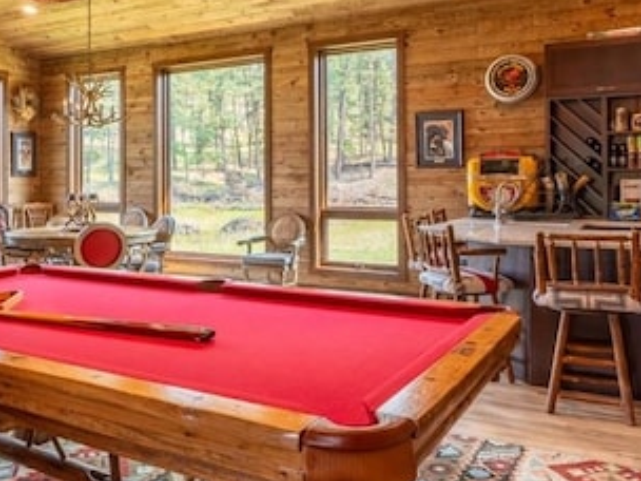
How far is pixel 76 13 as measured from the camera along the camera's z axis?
22.7 feet

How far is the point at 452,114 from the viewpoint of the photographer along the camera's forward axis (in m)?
6.30

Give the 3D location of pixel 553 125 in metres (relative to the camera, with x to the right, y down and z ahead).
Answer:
(2.01, -1.03, 5.87)

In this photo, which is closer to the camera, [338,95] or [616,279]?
[616,279]

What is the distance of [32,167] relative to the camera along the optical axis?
8.25m

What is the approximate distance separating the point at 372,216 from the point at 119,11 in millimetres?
3575

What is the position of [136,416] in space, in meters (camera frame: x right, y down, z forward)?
(-0.37, 0.35, 1.31)

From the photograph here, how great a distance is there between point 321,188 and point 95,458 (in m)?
4.44

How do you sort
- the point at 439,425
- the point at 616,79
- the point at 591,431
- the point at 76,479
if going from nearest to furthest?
the point at 439,425 < the point at 76,479 < the point at 591,431 < the point at 616,79

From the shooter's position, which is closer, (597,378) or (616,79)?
(597,378)

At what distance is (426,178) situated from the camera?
650 centimetres

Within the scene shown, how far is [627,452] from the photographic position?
3.26 metres

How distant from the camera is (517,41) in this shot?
19.7ft

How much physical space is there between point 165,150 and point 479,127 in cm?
372

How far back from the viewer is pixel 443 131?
20.8ft

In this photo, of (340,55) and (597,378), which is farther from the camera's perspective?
(340,55)

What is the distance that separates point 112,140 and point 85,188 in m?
0.79

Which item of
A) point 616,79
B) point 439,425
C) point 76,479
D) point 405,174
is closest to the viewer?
point 439,425

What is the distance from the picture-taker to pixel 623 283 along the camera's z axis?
3.61 m

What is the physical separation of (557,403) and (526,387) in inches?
11.8

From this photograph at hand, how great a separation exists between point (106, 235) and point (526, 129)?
3.83m

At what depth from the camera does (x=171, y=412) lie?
126 centimetres

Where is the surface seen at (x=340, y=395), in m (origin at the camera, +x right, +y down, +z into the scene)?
(0.03, 0.31, 1.37)
